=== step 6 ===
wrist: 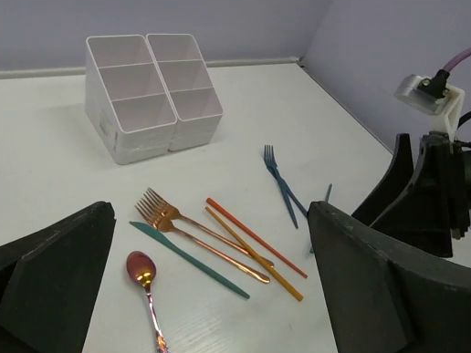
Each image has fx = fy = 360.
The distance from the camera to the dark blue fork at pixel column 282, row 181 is 64.6 cm.
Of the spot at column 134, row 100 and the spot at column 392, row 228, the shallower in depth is the spot at column 392, row 228.
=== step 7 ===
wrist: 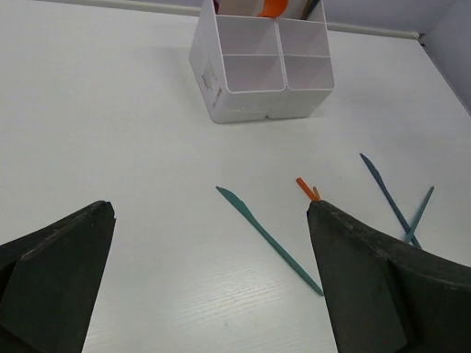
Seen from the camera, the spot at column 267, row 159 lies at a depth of 52.7 cm.
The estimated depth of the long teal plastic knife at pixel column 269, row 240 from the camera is 45.9 cm.
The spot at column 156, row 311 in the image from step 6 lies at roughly 42.2 cm from the camera.
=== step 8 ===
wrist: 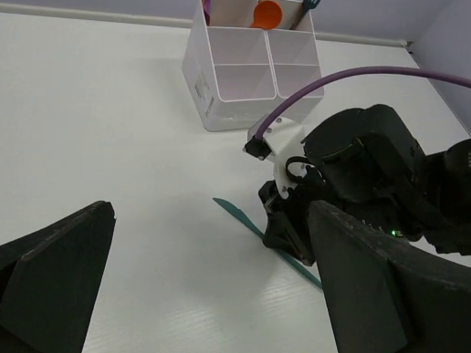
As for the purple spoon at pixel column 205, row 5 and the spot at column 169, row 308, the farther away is the purple spoon at pixel column 205, row 5.
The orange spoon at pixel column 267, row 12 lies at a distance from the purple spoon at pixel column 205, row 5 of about 8.9 cm.
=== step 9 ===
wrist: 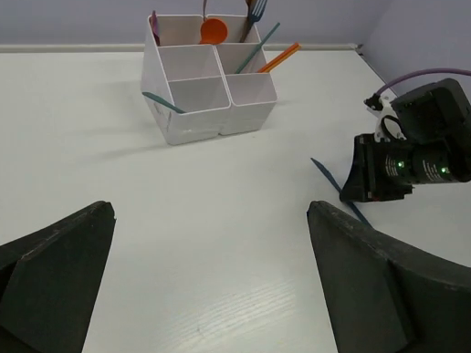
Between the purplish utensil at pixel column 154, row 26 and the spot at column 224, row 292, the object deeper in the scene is the purplish utensil at pixel column 154, row 26.
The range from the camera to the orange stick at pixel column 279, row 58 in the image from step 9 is 59.5 cm.
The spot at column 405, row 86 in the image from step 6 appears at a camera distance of 34.5 cm.
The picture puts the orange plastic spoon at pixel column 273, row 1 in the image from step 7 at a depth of 49.3 cm.
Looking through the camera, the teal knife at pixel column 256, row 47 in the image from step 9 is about 59.7 cm away.
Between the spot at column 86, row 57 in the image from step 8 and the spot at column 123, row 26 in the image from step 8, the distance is 10.5 cm.
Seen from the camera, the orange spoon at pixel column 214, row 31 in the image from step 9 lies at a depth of 53.8 cm.
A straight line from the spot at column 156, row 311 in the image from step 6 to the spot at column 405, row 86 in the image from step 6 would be 36.4 cm long.
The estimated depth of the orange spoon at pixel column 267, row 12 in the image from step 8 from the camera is 50.1 cm.
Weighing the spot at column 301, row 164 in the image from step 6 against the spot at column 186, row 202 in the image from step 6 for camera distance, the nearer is the spot at column 186, row 202 in the image from step 6.
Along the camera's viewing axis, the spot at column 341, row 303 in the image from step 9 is 11.4 cm out.
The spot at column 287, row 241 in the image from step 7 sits 47.0 cm from the camera.
